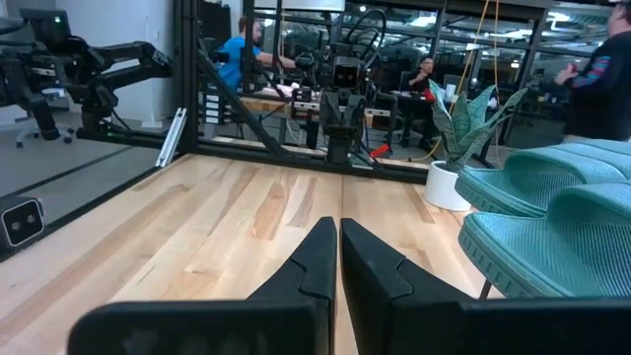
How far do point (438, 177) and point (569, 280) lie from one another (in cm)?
51.4

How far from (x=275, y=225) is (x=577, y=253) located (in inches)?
15.20

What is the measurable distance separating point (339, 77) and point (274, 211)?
0.849 feet

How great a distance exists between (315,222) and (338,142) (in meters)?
0.277

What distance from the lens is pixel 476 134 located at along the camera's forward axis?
0.588 m

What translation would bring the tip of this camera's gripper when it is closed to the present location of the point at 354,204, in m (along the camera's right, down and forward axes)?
(0.066, 0.038, 0.498)

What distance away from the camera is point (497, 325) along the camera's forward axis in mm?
37

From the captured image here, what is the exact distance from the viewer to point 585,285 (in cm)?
14.3

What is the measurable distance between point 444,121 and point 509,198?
0.450 meters

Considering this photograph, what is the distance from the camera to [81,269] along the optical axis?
349 mm

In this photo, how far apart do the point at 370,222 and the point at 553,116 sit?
5.096 meters

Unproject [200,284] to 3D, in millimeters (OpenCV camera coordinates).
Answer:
(-124, 120, 350)

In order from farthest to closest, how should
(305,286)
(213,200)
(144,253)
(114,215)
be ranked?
(213,200), (114,215), (144,253), (305,286)

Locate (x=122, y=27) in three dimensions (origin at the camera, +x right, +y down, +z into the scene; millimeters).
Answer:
(-1706, -1318, 2845)

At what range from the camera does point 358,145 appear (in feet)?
2.546

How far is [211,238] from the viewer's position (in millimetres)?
439

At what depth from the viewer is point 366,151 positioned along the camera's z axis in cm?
76.7

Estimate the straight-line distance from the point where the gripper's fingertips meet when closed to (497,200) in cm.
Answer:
13.6

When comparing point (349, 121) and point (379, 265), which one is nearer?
point (379, 265)

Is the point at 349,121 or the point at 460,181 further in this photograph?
the point at 349,121

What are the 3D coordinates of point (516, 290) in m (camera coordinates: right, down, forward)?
(0.083, 0.047, 0.131)

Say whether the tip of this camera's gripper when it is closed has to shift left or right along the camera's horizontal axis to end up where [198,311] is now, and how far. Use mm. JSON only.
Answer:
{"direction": "left", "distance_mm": 23}

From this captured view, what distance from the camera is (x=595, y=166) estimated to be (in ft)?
0.653

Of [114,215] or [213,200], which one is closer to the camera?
[114,215]

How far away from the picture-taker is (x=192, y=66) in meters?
0.707

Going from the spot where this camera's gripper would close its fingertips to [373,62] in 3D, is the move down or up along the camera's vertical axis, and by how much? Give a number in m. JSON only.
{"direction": "up", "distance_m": 0.231}

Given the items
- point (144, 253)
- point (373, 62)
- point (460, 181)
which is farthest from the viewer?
point (373, 62)
